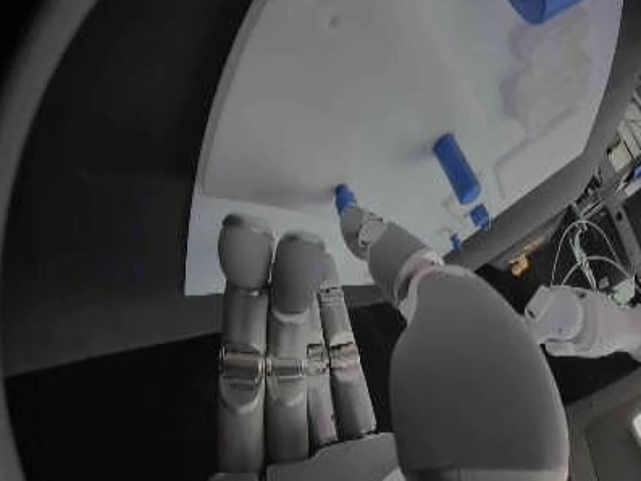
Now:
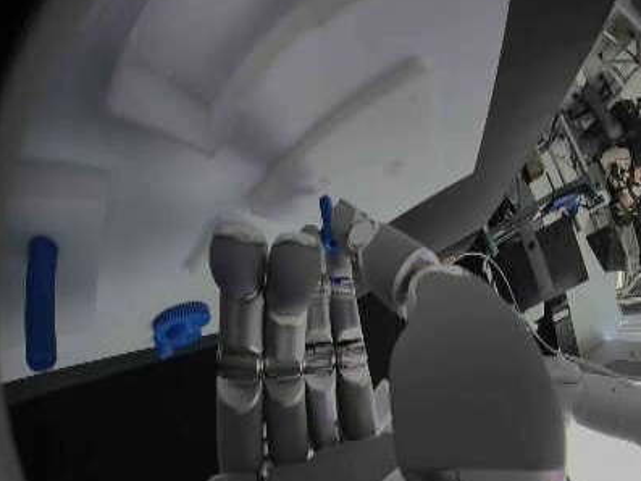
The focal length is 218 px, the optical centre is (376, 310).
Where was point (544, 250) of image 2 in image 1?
[631, 221]
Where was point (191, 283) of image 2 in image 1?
[433, 217]
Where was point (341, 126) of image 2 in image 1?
[545, 131]
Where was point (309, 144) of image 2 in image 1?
[532, 138]
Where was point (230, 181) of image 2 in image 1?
[499, 150]
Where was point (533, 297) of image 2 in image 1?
[625, 269]
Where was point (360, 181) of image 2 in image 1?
[537, 159]
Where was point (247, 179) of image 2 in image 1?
[504, 151]
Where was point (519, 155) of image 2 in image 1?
[607, 136]
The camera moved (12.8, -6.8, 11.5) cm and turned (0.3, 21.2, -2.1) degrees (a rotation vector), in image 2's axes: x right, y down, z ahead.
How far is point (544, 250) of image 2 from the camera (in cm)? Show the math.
Match in image 1: (631, 221)
Lens distortion: too large to triangulate
Estimated depth: about 94.5 cm
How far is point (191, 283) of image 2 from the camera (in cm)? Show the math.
Match in image 1: (433, 217)
Lens distortion: too large to triangulate
Estimated depth: about 13.9 cm
